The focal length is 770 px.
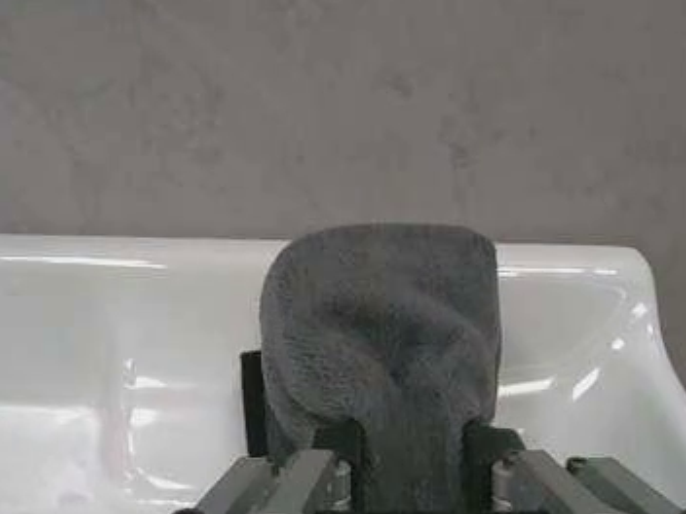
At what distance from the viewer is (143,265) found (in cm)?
31.0

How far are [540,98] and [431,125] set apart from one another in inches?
1.75

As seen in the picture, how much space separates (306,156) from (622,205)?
13.5 cm

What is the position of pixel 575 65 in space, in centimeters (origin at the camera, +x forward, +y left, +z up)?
(29.5, -9.1, 7.5)

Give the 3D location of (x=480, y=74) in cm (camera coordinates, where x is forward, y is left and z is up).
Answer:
(29.6, -5.4, 7.1)

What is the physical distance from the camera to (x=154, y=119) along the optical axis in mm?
303

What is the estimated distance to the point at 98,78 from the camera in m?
0.297

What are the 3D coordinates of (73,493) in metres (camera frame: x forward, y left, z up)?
(0.281, 0.099, -0.087)

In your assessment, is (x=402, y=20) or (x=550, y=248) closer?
(x=402, y=20)

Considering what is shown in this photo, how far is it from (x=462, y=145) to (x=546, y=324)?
7.9cm

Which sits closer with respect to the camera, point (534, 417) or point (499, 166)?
point (534, 417)

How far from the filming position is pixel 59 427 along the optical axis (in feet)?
1.014

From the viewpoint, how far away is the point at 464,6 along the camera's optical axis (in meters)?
0.286

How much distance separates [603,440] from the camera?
0.261 metres

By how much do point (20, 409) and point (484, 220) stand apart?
208 millimetres

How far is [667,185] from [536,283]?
7.2 cm

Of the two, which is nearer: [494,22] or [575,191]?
[494,22]

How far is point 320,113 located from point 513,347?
0.119 metres

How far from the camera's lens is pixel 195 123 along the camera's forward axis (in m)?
0.304

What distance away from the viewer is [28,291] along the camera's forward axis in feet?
1.010

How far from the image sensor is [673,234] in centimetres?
32.4
